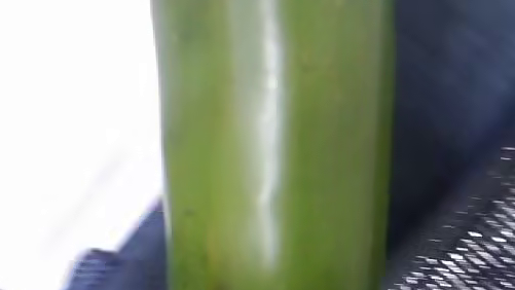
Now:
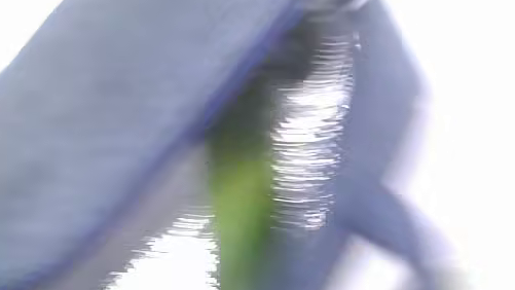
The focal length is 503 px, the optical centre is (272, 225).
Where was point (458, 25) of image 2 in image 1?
out of view
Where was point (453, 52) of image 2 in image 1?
out of view
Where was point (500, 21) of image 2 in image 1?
out of view
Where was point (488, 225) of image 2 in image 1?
out of view
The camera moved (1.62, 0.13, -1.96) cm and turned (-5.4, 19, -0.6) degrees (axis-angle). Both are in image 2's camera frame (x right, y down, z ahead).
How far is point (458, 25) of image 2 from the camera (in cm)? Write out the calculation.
Match in image 1: out of view, so can't triangulate
Depth ≈ 31.1 cm
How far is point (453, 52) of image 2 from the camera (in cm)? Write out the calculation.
Match in image 1: out of view, so can't triangulate
Depth ≈ 31.1 cm
